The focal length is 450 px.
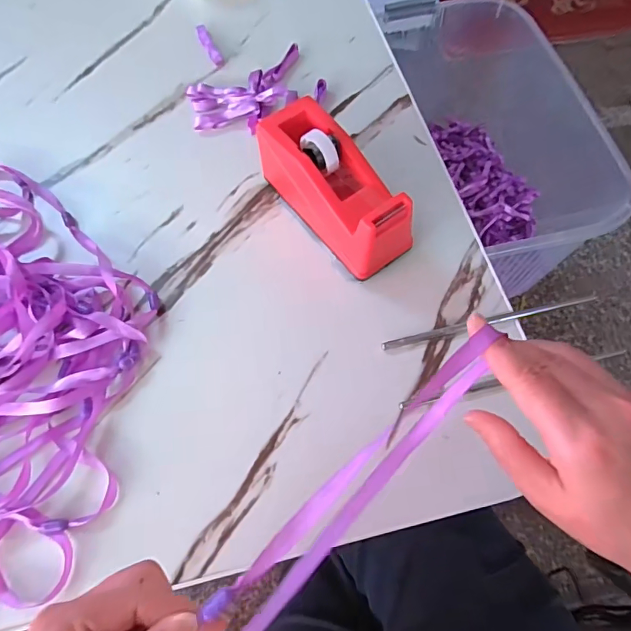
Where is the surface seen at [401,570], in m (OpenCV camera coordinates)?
(0.075, 0.222, 0.390)

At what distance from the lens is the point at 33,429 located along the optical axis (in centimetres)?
33.0

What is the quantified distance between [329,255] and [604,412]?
0.25m

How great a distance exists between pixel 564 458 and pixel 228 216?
33.1 cm

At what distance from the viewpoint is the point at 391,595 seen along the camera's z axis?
0.39 meters

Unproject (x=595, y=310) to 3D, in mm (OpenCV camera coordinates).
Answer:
(739, -13, 1182)

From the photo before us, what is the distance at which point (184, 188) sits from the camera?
0.43m

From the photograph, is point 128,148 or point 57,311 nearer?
point 57,311

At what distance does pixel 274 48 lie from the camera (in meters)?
0.52

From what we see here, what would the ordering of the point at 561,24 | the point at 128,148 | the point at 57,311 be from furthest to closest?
the point at 561,24 → the point at 128,148 → the point at 57,311

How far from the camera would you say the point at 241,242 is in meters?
0.41

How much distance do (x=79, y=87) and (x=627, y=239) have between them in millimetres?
1425

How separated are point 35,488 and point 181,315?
0.533 feet

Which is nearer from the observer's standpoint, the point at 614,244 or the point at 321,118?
the point at 321,118

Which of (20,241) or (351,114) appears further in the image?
(351,114)

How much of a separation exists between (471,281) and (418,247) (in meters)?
0.05

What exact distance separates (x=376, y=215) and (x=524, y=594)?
1.097 ft

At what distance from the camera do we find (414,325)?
368 millimetres

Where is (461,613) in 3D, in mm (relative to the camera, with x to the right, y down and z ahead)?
(120, 244, 367)

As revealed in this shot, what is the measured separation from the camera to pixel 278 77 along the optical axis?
1.627 feet

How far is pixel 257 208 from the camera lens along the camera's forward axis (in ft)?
1.39

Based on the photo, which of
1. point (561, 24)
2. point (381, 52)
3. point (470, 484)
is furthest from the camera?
point (561, 24)

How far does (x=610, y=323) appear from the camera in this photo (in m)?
1.18
